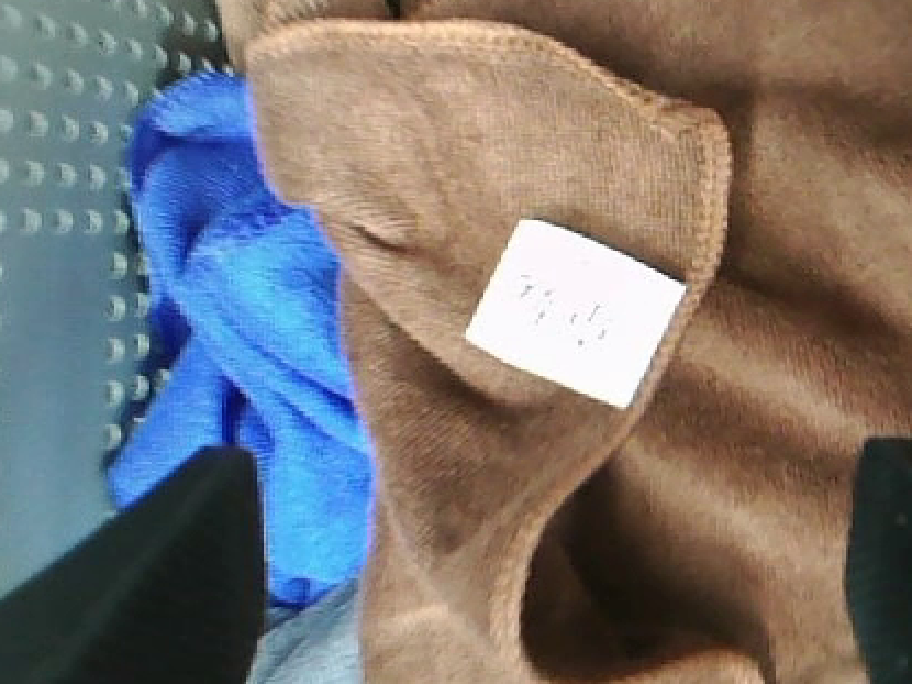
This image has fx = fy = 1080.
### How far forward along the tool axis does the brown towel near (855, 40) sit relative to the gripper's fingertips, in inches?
4.4

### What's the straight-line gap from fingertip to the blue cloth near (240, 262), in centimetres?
13.1

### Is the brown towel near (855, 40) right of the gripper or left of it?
right

